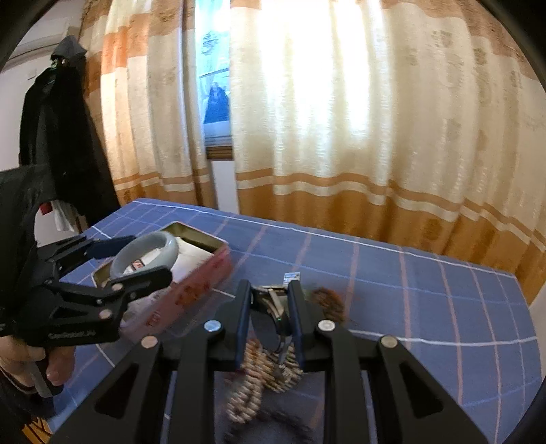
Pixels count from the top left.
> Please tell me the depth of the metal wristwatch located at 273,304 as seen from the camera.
4.4in
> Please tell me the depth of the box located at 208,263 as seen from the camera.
11.3in
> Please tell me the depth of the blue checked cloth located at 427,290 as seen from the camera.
9.7in
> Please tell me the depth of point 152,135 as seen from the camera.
29.8in
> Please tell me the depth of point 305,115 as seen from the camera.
22.6in
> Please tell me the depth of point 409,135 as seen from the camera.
19.0in
